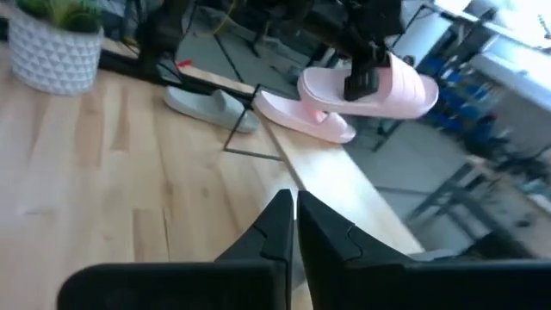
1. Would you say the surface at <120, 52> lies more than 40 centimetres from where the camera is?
Yep.
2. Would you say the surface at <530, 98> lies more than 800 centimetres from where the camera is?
Nope.
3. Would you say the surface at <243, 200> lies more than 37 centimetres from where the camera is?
Yep.
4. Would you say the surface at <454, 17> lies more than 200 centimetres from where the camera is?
Yep.
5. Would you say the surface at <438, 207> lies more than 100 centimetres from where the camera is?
Yep.
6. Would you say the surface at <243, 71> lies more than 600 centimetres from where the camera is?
Nope.
